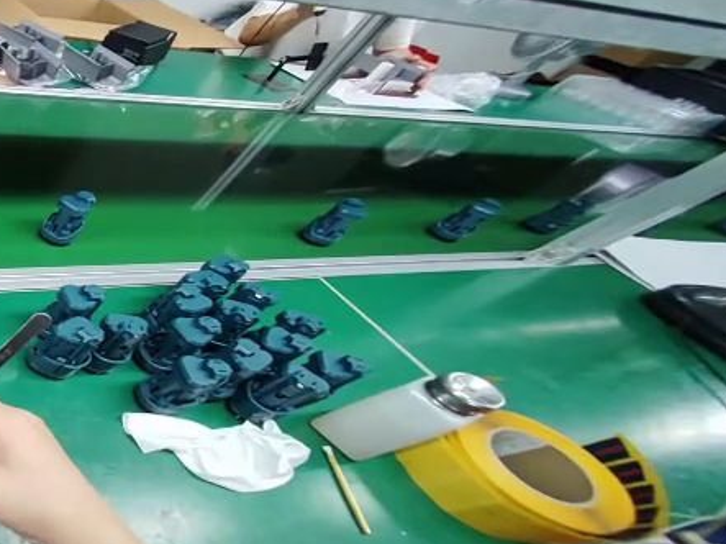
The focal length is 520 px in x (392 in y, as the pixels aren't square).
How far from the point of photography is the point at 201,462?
1.513 ft

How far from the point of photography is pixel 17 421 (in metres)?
0.24

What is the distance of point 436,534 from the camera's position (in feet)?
1.90

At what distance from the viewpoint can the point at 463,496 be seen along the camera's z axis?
0.60 meters

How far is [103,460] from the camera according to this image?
0.41 m

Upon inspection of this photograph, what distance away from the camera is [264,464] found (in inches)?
18.92

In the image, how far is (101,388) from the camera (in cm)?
46.9

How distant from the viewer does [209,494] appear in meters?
0.45
